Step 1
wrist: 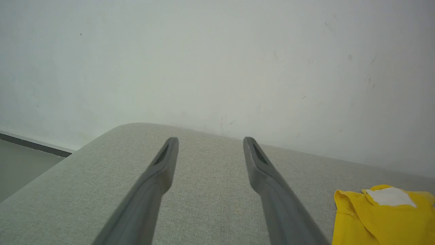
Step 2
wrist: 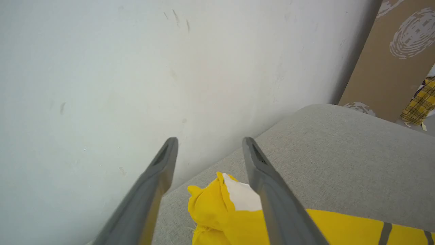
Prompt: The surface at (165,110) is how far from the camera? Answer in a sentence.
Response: The distance between the camera and the surface at (165,110) comes out to 26.3 centimetres.

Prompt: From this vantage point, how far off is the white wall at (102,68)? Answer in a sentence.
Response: The distance between the camera and the white wall at (102,68) comes out to 18.4 centimetres.

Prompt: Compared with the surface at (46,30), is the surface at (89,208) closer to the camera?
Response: nope

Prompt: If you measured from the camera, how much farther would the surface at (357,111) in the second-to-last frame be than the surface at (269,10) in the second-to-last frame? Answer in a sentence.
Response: Along the optical axis, the surface at (357,111) in the second-to-last frame is offset behind the surface at (269,10) in the second-to-last frame by 6.9 centimetres.

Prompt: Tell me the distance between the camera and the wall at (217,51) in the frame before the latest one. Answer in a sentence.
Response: The distance from the camera to the wall at (217,51) in the frame before the latest one is 49.1 centimetres.

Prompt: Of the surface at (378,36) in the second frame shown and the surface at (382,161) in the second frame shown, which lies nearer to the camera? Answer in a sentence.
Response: In the comparison between the surface at (378,36) in the second frame shown and the surface at (382,161) in the second frame shown, the closer to the camera is the surface at (382,161) in the second frame shown.

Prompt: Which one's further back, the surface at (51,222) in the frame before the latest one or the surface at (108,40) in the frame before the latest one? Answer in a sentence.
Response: Measured from the camera, the farther of the surface at (51,222) in the frame before the latest one and the surface at (108,40) in the frame before the latest one is the surface at (108,40) in the frame before the latest one.

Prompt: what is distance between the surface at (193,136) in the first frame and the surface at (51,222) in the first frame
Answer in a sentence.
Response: Taking depth into account, the surface at (193,136) in the first frame and the surface at (51,222) in the first frame are 29.6 centimetres apart.

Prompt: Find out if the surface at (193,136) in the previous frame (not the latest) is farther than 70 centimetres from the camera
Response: nope

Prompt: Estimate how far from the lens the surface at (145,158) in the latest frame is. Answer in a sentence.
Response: The surface at (145,158) in the latest frame has a depth from the camera of 28.0 centimetres.

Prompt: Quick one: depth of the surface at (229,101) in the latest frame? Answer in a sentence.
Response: The surface at (229,101) in the latest frame lies at roughly 35.1 centimetres from the camera.

